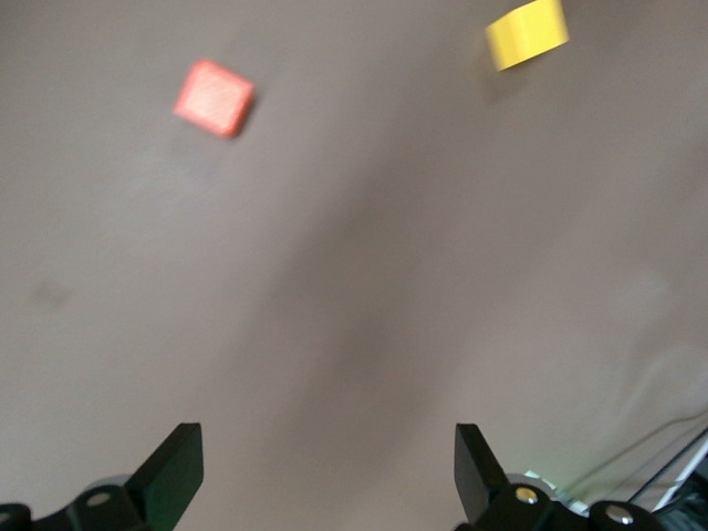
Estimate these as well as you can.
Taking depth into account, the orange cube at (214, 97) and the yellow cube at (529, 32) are 33.0 cm apart.
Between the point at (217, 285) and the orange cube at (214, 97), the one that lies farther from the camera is the point at (217, 285).
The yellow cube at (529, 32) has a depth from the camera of 44.6 cm.
